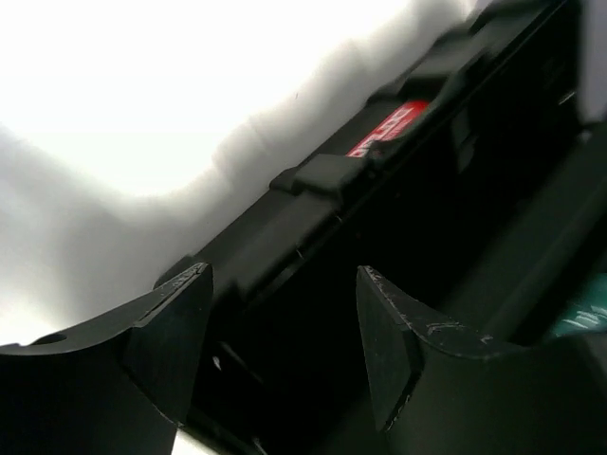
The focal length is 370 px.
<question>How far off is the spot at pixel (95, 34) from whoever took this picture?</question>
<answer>approx. 0.19 m</answer>
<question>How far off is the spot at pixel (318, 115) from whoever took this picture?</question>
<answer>approx. 0.29 m</answer>
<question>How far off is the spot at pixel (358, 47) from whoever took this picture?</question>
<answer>approx. 0.30 m</answer>
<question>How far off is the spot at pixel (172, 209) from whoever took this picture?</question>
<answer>approx. 0.25 m</answer>
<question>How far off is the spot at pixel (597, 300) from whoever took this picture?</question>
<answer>approx. 0.20 m</answer>
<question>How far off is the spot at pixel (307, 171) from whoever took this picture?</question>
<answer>approx. 0.23 m</answer>
